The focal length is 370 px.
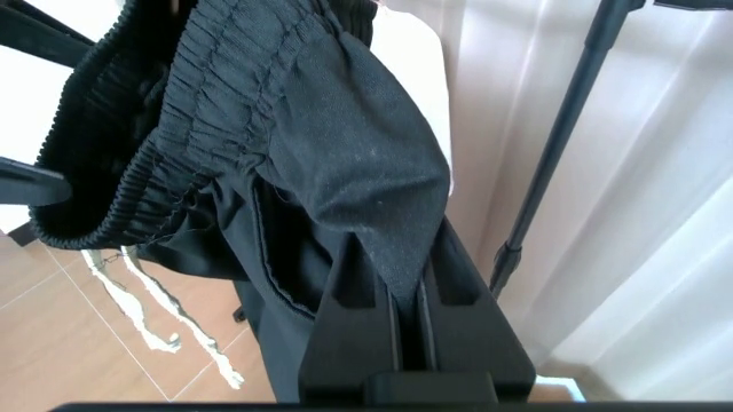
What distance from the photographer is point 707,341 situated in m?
0.744

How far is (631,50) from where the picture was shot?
0.535m

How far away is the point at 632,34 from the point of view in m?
0.523

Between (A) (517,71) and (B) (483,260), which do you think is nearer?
(A) (517,71)

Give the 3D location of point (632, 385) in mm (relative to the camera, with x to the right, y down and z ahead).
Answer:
(712, 474, 967)

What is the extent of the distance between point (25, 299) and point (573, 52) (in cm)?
185.6

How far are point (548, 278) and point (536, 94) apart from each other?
19.81 inches

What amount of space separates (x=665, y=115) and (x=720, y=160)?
9.9 cm

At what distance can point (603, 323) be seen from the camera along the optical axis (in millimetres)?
912

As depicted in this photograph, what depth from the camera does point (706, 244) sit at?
630 mm

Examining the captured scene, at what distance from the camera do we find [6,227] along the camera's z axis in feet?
4.789

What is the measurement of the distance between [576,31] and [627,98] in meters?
0.134

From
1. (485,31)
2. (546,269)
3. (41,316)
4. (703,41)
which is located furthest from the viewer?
(41,316)

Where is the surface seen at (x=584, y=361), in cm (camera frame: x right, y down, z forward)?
(62.9, 44.1, 104.4)

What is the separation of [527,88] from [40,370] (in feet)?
5.280

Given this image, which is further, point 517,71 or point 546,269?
point 546,269

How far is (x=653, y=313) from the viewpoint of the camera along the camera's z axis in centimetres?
79.2

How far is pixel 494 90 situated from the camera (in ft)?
2.414

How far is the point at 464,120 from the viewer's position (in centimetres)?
83.4

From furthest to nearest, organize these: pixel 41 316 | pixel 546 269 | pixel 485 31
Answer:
pixel 41 316 > pixel 546 269 > pixel 485 31

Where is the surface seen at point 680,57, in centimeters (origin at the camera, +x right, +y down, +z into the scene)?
(43.2, -20.5, 49.6)

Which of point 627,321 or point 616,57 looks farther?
point 627,321

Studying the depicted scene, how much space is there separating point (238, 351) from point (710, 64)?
4.362 ft
